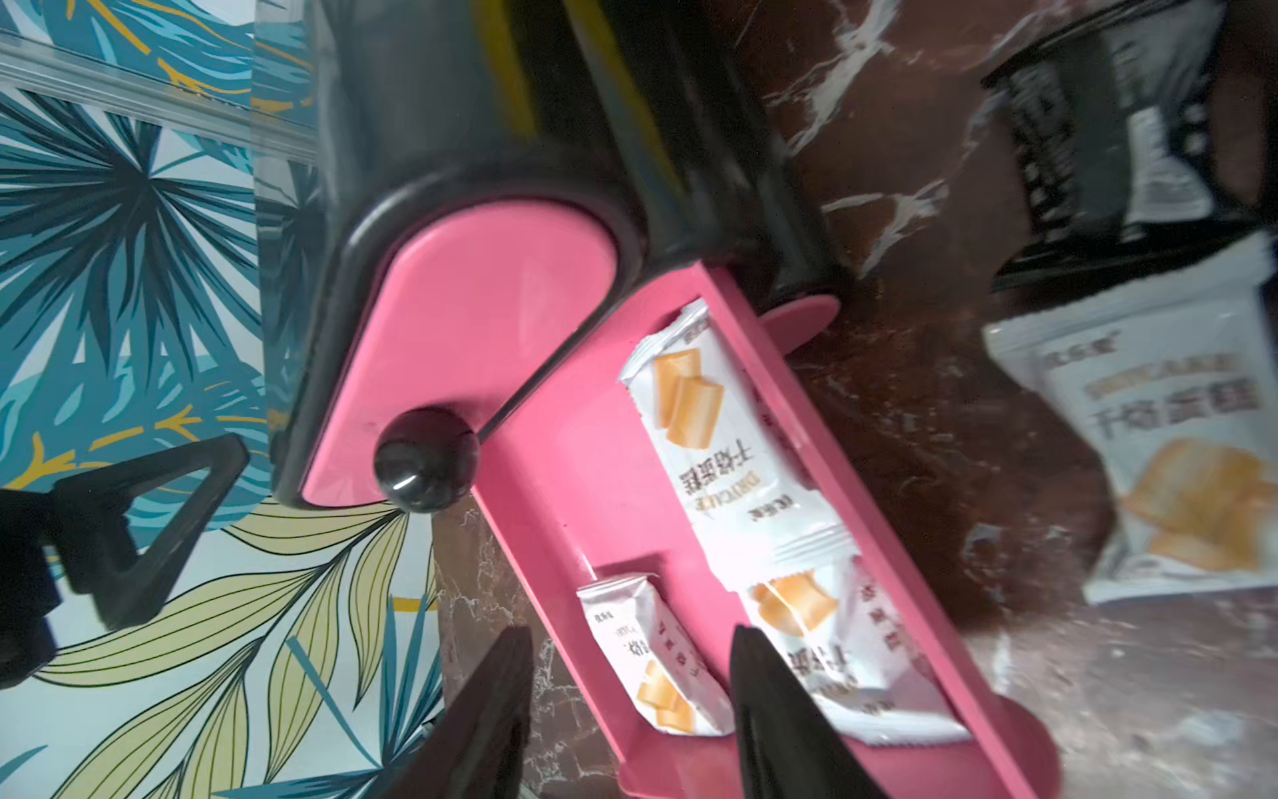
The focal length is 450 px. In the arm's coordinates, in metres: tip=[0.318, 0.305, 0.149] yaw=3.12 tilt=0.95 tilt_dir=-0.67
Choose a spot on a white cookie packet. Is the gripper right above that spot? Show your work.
White cookie packet: at (769, 528)
Where the gripper would land: (795, 574)
Error right in the image ≈ -0.005 m
Error up in the image ≈ 0.013 m
Image right, in the arm's axes = (cos(yaw), sin(yaw)) = (cos(3.12), sin(3.12)) = (-1.000, 0.022)
Image up, in the arm's axes = (-sin(yaw), cos(yaw)) = (-0.022, -1.000)
Move = error right × image right + error up × image up = -0.005 × (-1.000, 0.022) + 0.013 × (-0.022, -1.000) = (0.005, -0.013) m
Target = tip + move = (0.318, 0.305) + (0.005, -0.013) = (0.323, 0.292) m
Distance to move = √(0.005² + (-0.013)²) = 0.014 m
Lined up (within 0.02 m)? 0.014 < 0.02, so yes
